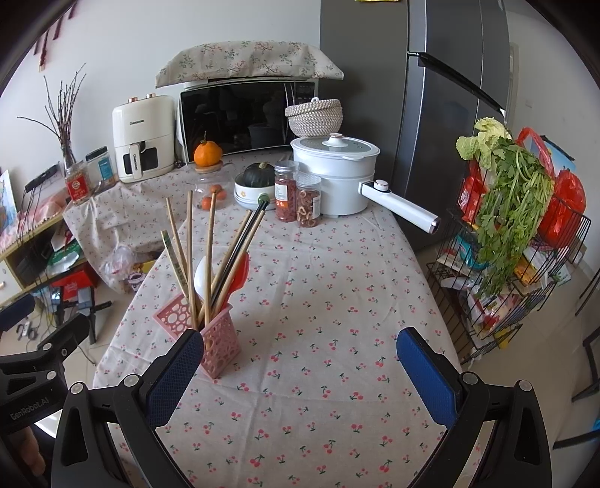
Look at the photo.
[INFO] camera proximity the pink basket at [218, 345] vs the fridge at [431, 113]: The pink basket.
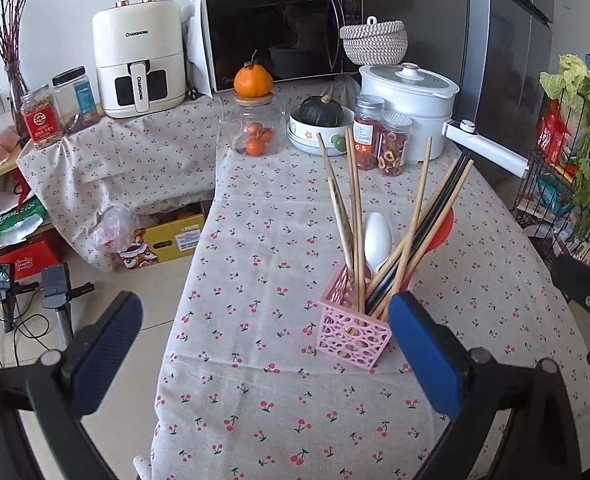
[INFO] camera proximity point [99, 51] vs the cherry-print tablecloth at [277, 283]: The cherry-print tablecloth at [277, 283].
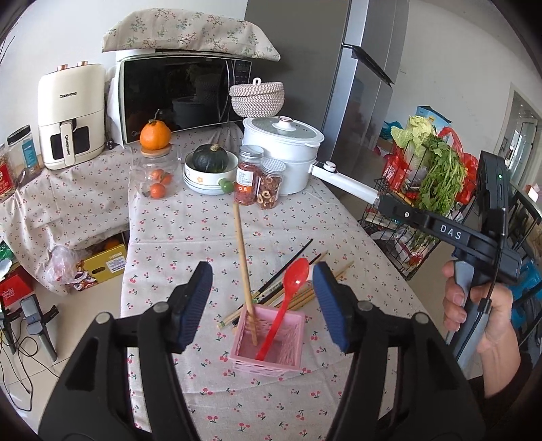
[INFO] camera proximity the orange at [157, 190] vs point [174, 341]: Point [174, 341].
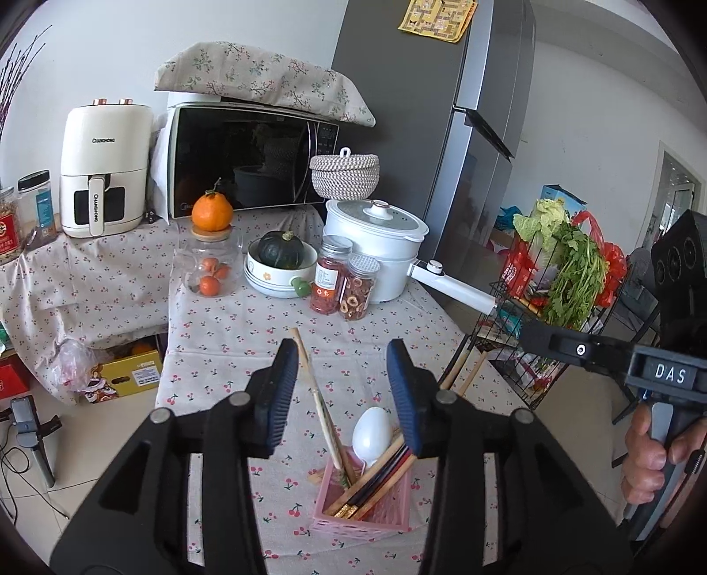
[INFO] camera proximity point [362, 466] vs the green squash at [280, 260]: Point [362, 466].
